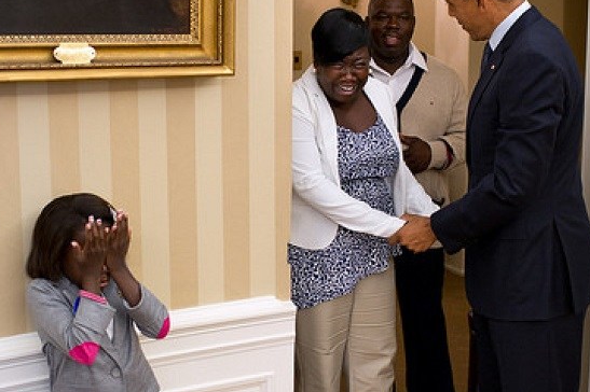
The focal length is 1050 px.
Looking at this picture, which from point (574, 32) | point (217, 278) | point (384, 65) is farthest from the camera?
point (574, 32)

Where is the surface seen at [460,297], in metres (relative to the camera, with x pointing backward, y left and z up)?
(-5.99, -0.94, -0.58)

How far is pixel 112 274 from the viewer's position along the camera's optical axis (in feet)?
7.38

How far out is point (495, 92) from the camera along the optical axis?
2825mm

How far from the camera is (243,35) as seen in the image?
2509mm

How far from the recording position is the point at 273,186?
263 cm

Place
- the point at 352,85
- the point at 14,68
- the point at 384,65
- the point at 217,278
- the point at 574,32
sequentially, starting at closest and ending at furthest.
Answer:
the point at 14,68 < the point at 217,278 < the point at 352,85 < the point at 384,65 < the point at 574,32

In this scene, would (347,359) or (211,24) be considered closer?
(211,24)

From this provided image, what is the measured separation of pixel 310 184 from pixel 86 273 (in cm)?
96

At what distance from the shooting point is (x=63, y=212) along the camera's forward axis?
7.29 ft

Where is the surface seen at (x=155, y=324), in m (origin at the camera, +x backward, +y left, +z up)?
(-2.34, 0.31, -0.29)

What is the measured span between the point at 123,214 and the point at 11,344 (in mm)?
392

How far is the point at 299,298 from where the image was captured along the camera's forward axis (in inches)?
123

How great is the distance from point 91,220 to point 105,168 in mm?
221

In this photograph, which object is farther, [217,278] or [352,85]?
[352,85]

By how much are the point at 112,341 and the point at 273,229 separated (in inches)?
21.3

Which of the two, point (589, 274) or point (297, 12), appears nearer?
point (589, 274)

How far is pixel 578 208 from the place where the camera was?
9.58ft

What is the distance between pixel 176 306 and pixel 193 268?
10cm

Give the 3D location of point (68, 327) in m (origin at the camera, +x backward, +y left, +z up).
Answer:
(-2.19, 0.47, -0.28)

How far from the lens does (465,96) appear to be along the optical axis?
4.02 metres

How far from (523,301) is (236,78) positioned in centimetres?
104

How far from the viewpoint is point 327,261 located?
311cm
